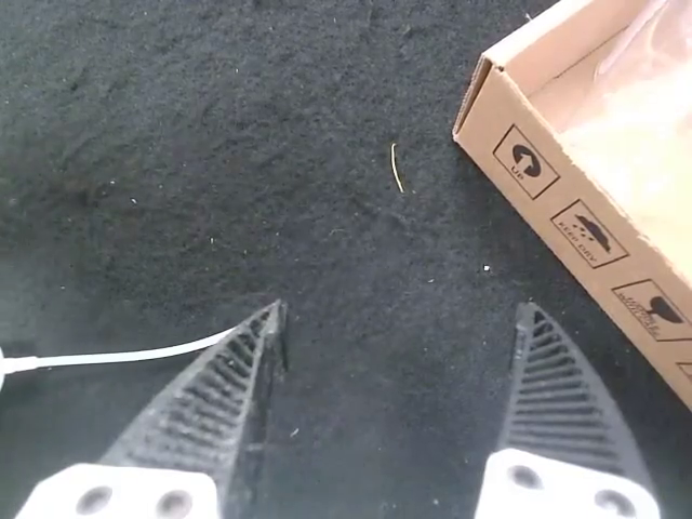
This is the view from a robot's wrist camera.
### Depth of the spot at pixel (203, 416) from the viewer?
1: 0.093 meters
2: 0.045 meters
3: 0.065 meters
1

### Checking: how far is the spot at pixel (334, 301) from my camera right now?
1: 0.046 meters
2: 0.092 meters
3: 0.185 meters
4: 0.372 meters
3

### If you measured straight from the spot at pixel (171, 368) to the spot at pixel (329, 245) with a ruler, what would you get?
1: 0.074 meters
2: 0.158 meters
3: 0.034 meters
1

